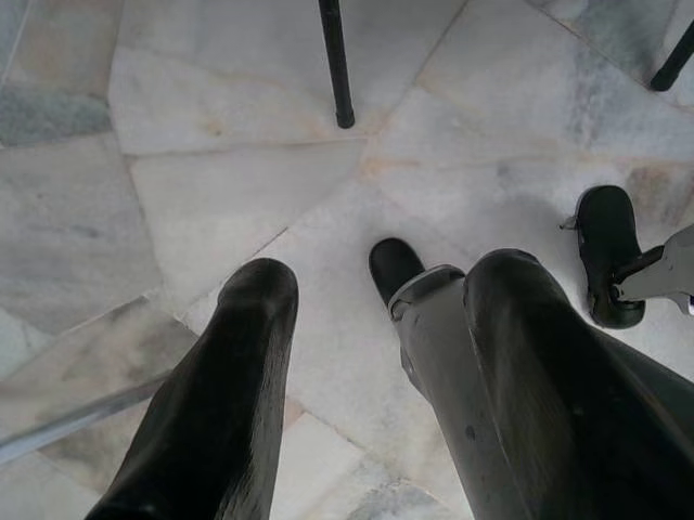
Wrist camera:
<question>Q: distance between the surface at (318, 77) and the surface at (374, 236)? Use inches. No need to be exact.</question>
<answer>9</answer>
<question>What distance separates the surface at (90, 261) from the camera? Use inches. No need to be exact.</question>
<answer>24</answer>
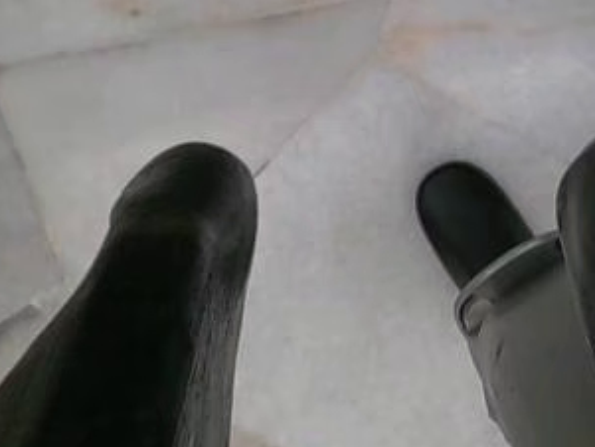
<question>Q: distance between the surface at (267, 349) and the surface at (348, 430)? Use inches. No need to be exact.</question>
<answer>4</answer>
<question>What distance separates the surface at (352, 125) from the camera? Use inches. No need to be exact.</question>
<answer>24</answer>
